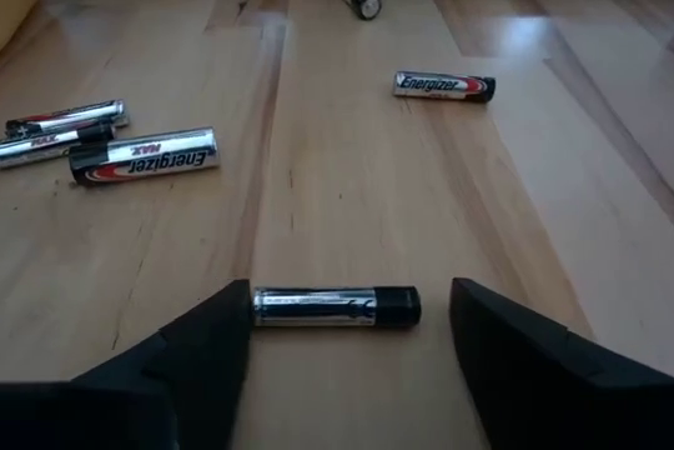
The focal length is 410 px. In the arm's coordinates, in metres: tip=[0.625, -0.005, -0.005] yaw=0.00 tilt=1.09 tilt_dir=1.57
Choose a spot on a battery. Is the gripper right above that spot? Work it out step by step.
Battery: at (335, 306)
Going straight down, the gripper lands at: (342, 295)
Offset right in the picture ≈ -0.002 m
Offset up in the picture ≈ -0.004 m
Picture right, in the arm's axes = (cos(yaw), sin(yaw)) = (cos(0.00), sin(0.00)) = (1.000, 0.000)
Picture up, in the arm's axes = (-sin(yaw), cos(yaw)) = (0.000, 1.000)
Move = offset right × picture right + offset up × picture up = -0.002 × (1.000, 0.000) + (-0.004) × (0.000, 1.000) = (-0.002, -0.004) m
Goal = tip + move = (0.625, -0.005) + (-0.002, -0.004) = (0.623, -0.009) m
Length of the move = √((-0.002)² + (-0.004)²) = 0.004 m
Lined up (within 0.02 m)? 0.004 < 0.02, so yes
